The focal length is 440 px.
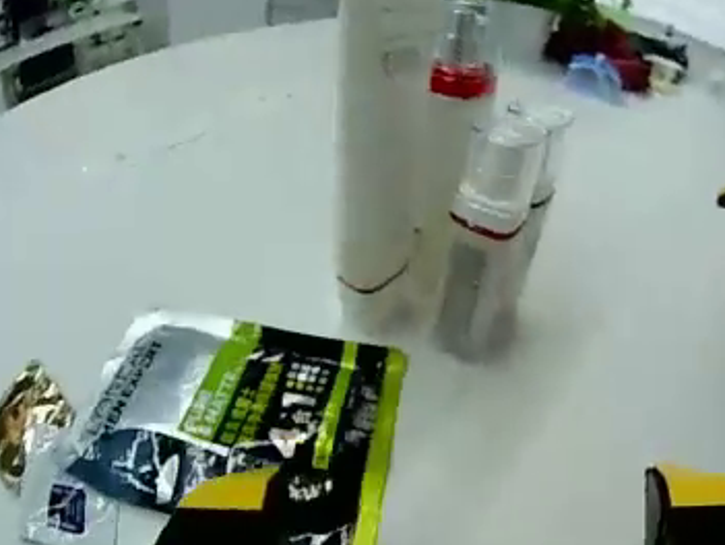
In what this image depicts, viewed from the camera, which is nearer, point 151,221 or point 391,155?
point 391,155

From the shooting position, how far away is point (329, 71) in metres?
0.626

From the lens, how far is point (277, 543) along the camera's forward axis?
0.084 metres

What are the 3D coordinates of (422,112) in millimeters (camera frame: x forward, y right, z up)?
(175, 23, 68)

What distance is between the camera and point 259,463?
0.172 metres

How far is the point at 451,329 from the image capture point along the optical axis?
21.2 centimetres

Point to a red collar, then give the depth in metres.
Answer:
[461, 81], 0.183 metres

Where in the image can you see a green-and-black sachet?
(236, 432)

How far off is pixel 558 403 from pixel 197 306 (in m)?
0.208

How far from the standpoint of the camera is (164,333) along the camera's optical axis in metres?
0.229

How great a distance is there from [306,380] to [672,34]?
172.1 centimetres

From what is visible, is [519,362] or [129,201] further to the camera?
[129,201]

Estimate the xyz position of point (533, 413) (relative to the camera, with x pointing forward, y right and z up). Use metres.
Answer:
(0.194, 0.082, -0.070)

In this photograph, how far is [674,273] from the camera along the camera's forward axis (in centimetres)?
27.9

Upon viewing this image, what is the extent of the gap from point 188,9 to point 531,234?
8.712 ft

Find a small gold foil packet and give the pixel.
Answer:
(19, 413)

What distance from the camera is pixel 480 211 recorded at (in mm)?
163

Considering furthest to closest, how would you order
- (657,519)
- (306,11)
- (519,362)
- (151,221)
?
(306,11), (151,221), (519,362), (657,519)

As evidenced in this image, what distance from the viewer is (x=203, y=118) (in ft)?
1.546

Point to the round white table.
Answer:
(19, 215)

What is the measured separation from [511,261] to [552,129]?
0.061 meters
